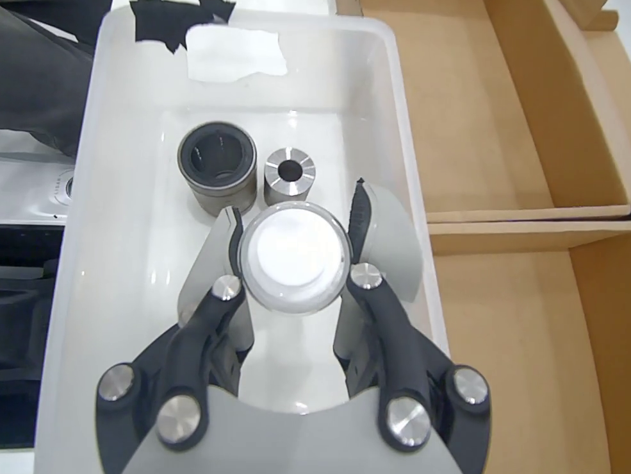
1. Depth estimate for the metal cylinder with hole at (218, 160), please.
About 24.2 centimetres
